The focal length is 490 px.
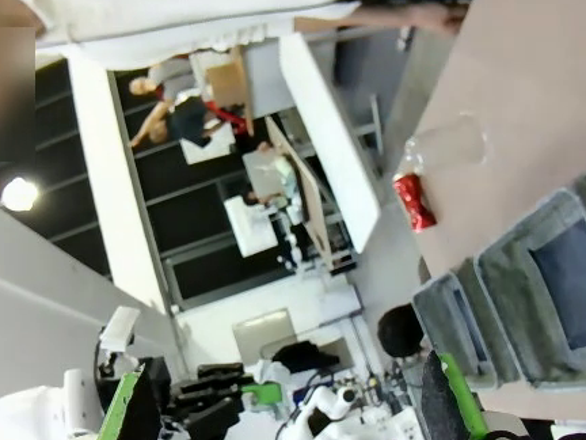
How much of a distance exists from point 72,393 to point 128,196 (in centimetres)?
500.2

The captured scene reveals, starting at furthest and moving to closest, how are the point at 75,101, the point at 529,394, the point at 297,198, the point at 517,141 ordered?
1. the point at 75,101
2. the point at 297,198
3. the point at 529,394
4. the point at 517,141

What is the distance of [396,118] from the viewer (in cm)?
341.4

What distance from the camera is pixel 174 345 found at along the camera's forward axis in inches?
201.56

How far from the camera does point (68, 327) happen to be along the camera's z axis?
9.980ft

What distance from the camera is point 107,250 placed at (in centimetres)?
507.1

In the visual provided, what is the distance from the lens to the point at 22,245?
9.080 ft

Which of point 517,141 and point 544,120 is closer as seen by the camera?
point 544,120

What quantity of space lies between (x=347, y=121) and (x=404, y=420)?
147.0cm

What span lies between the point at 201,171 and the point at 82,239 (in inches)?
60.67

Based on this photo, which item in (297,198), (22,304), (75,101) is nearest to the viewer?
(22,304)

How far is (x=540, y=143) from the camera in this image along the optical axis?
1.912 feet

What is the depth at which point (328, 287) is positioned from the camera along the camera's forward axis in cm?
571.3

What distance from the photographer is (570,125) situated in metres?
0.513

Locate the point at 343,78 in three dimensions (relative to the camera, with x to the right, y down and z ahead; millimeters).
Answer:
(460, -1270, 4335)

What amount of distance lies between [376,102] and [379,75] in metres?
0.296

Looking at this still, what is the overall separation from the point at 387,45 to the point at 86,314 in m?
2.839

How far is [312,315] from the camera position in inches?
221.59

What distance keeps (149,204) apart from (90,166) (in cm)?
80.6

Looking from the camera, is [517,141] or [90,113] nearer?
[517,141]

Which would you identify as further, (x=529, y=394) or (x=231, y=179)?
(x=231, y=179)

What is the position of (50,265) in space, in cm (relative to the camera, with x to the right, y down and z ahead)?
(-163.6, 29.7, 309.1)

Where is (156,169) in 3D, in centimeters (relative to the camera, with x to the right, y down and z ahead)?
(-154.6, -58.8, 551.4)
